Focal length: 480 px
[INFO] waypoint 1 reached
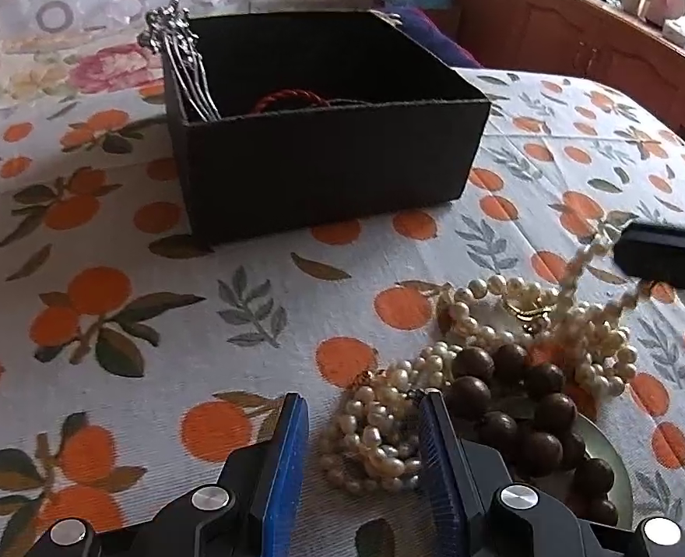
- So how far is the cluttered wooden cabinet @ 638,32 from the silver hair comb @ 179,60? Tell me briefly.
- Close to 142.7 cm.
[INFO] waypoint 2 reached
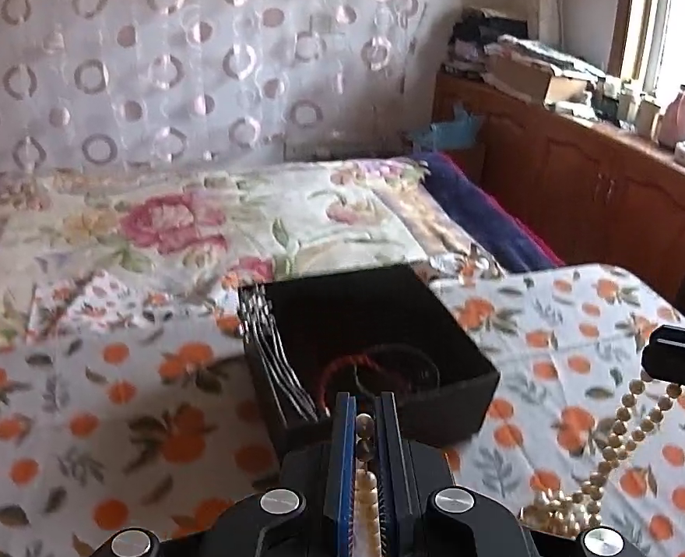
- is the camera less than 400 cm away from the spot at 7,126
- Yep.
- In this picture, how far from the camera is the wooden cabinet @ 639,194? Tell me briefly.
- Somewhere near 128.9 cm.
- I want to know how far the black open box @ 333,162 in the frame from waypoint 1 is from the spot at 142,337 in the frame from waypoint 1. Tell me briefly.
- Estimated: 9.6 cm.
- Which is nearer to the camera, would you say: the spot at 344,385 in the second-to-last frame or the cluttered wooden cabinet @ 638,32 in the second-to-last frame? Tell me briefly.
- I'd say the spot at 344,385 in the second-to-last frame.
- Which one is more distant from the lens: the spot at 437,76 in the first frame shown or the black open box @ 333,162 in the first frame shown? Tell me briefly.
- The spot at 437,76 in the first frame shown.
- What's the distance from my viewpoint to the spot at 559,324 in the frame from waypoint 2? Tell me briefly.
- Estimated at 39.9 cm.
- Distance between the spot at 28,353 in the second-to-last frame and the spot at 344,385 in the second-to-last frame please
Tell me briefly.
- It's about 11.5 cm.
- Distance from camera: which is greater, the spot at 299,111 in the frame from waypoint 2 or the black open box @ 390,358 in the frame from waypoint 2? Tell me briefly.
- Looks like the spot at 299,111 in the frame from waypoint 2.
